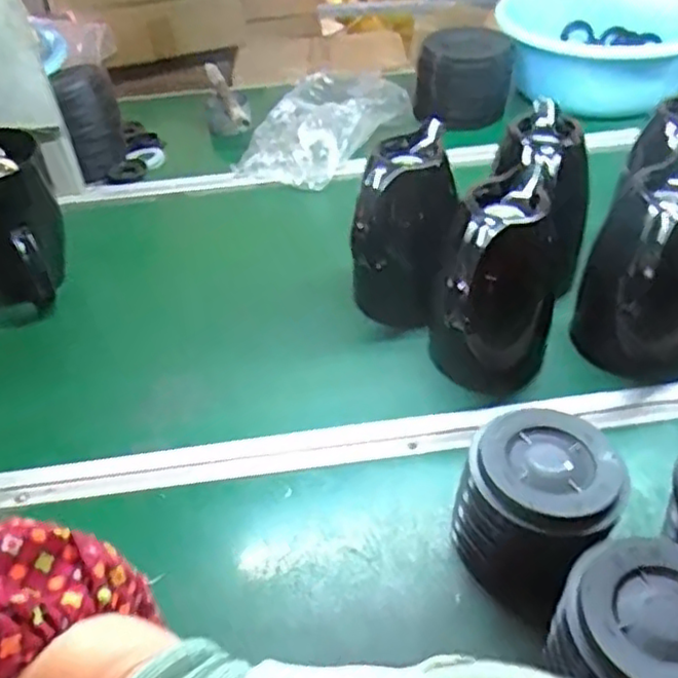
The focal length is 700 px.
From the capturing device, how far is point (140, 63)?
177.9 centimetres

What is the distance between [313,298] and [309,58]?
1.015m

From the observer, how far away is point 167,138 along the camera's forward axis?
1.171m

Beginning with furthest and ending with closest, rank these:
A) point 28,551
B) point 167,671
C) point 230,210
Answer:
point 230,210, point 28,551, point 167,671

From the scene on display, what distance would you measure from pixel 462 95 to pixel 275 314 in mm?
521

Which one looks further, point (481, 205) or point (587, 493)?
point (481, 205)

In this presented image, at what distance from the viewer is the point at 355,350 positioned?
844 mm

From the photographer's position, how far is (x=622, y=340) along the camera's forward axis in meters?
0.743

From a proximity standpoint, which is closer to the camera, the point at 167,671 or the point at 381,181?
the point at 167,671

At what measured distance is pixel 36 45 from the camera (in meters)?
1.175

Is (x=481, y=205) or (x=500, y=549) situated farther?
(x=481, y=205)

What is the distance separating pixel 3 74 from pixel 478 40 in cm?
72.7

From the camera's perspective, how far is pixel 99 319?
93.2cm

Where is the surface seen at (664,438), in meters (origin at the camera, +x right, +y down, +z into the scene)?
(0.321, 0.098, 0.692)

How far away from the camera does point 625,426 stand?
702 mm

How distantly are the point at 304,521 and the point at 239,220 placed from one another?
557 millimetres

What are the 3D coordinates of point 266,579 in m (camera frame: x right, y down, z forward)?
(-0.062, 0.206, 0.599)

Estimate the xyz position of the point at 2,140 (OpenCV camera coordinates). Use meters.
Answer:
(-0.410, -0.242, 0.852)

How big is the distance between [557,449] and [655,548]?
10.7cm

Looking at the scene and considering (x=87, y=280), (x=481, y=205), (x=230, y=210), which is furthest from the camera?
(x=230, y=210)

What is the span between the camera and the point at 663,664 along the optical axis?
0.441 m

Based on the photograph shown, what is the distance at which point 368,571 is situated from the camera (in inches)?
23.60

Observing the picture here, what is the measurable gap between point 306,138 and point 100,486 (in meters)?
0.598
